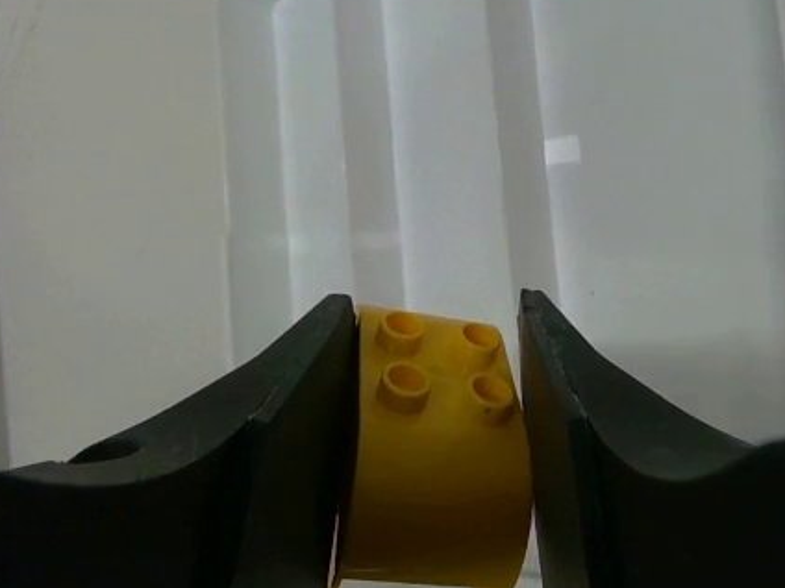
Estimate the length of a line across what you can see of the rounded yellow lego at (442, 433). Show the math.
Real span ≈ 4.8 cm
Endpoints: (426, 584), (455, 319)
Apparent span = sqrt((455 - 426)^2 + (584 - 319)^2) = 267 px
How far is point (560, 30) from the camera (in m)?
0.282
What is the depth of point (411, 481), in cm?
11.7
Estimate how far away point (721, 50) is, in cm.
24.4
